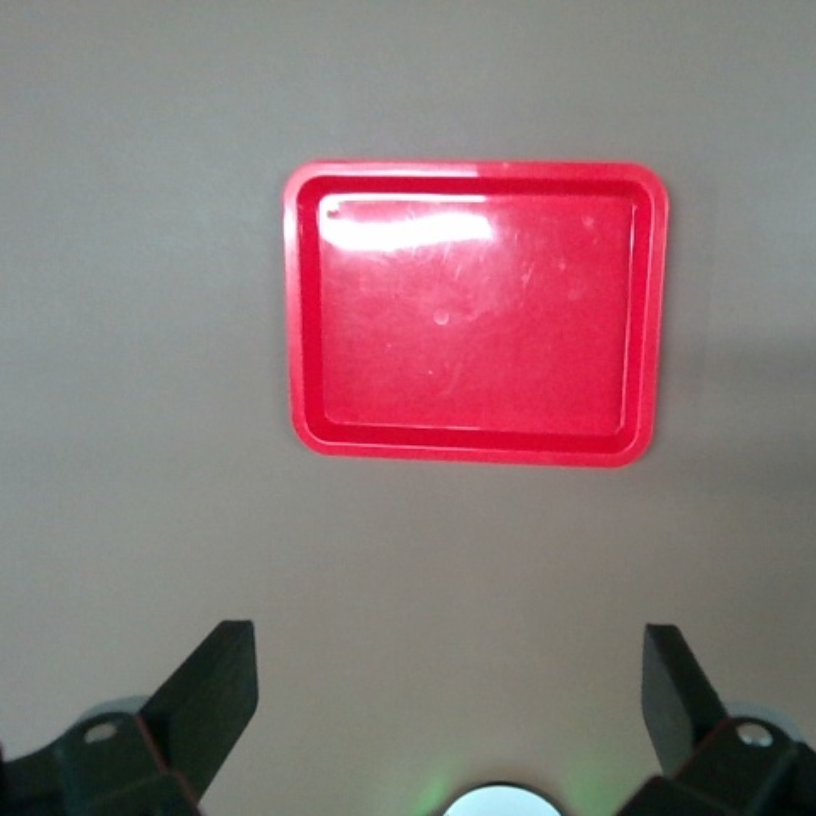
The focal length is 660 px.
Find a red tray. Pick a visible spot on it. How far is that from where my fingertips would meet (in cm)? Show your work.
Where the fingertips would meet: at (450, 664), depth ≈ 16.4 cm
Red tray: at (473, 305), depth ≈ 60.7 cm
Ahead = object depth - fingertip depth = 60.7 - 16.4 = 44.3 cm
Right of the fingertips ≈ -0.6 cm
Down from the fingertips ≈ -16.4 cm
Distance = √(ahead² + right² + down²) = √(44.3² + (-0.6)² + (-16.4)²) = 47.2 cm
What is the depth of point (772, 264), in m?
0.581
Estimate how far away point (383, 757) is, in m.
0.718
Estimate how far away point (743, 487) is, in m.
0.625
